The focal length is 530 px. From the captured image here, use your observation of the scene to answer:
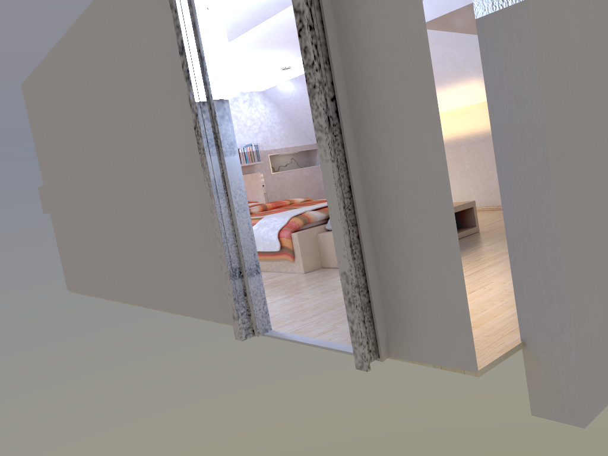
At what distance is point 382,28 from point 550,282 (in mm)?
1167

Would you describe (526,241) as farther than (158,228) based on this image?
No

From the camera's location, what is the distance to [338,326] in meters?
2.83

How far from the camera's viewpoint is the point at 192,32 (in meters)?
2.77

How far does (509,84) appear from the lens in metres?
2.01

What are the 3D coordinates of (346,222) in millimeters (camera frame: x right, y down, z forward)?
(176, -21, 2184)

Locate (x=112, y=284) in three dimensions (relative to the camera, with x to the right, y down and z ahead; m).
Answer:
(-1.78, 0.52, 4.91)

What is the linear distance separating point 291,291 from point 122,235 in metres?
1.59

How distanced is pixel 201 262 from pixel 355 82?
70.5 inches

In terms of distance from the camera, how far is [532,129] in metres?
1.97

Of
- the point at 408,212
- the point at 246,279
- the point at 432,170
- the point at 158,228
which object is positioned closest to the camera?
the point at 432,170

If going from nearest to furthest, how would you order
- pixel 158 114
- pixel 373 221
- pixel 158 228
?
pixel 373 221 → pixel 158 114 → pixel 158 228

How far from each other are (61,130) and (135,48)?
6.64 ft

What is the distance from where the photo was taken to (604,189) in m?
2.25

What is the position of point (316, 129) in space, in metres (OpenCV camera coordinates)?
(0.05, -0.39, 2.10)

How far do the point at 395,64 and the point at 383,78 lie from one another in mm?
76

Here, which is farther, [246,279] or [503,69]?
[246,279]

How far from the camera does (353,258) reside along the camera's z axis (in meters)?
2.21

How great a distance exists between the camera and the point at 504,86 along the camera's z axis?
6.64ft

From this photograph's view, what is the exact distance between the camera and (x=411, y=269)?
6.88 feet

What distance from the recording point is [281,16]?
510 cm

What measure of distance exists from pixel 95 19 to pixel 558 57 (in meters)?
3.35

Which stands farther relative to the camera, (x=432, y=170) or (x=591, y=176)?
(x=591, y=176)
